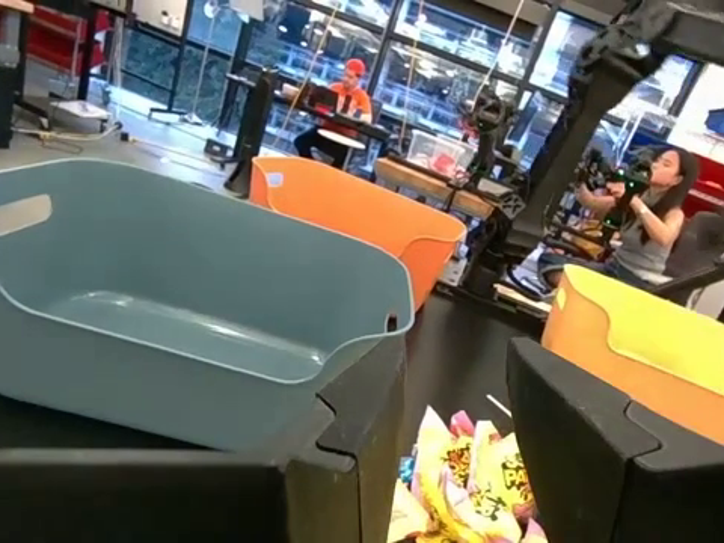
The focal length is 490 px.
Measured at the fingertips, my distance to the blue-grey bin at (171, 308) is 15.3 inches.
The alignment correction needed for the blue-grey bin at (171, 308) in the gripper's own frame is 8.8 inches to the left and 4.6 inches down.
